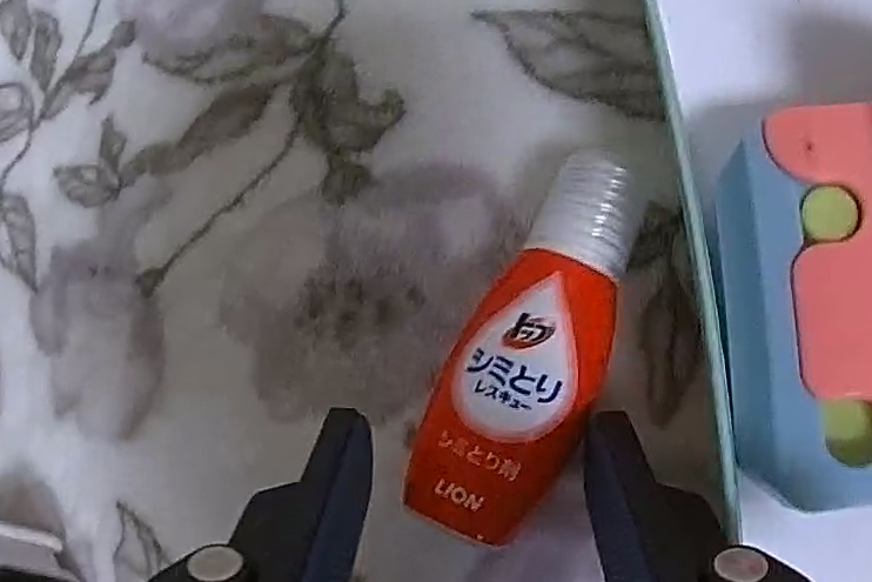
* **object width the small orange bottle:** 2.5 centimeters.
* **farther one between the small orange bottle and the floral blanket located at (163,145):** The floral blanket.
